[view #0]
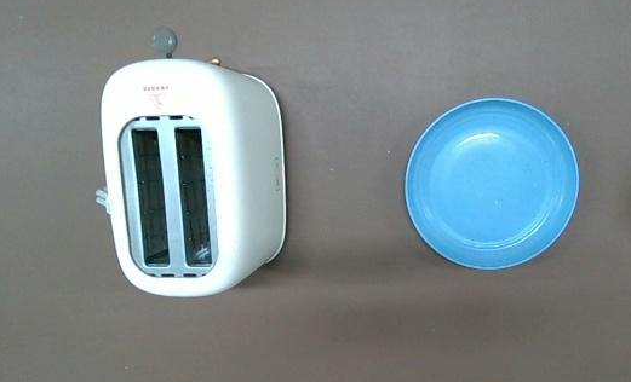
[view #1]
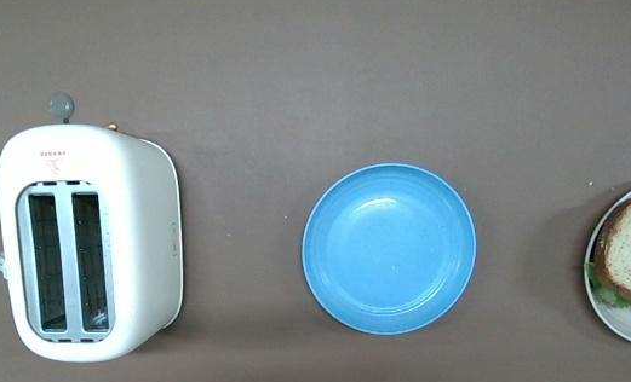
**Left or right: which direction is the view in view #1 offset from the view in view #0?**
right

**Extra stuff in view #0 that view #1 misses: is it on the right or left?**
left

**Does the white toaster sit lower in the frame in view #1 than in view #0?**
yes

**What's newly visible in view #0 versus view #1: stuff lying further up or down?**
down

